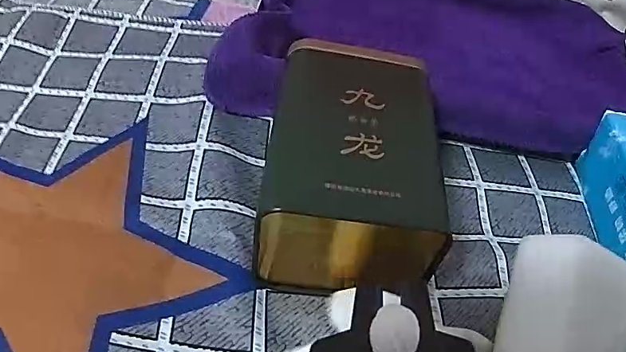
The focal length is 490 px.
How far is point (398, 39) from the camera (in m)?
0.39
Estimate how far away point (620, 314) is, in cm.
15.4
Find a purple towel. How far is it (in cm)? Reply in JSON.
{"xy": [460, 65], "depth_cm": 38.8}
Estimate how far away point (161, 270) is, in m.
0.21
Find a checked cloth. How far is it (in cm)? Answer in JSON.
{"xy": [21, 89], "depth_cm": 25.5}
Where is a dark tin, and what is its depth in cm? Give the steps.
Pixel: (352, 161)
Endpoints: (264, 163), (443, 177)
Apparent span = sqrt((443 - 264)^2 + (177 - 163)^2) = 180 px
True span ≈ 7.7 cm
Distance from the camera = focal length * true span / apparent span = 490 * 7.7 / 180 = 21.0 cm
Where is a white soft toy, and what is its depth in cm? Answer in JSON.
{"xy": [394, 330], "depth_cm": 9.7}
